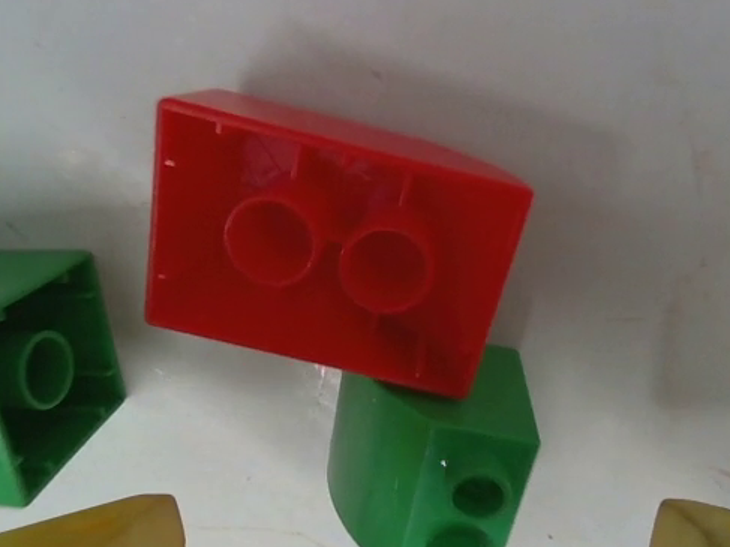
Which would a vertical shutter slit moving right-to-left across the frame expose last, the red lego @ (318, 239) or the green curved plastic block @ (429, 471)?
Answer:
the red lego
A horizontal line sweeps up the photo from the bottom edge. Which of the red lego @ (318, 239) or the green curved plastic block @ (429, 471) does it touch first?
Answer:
the green curved plastic block
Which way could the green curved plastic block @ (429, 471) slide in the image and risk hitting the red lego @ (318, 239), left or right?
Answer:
left
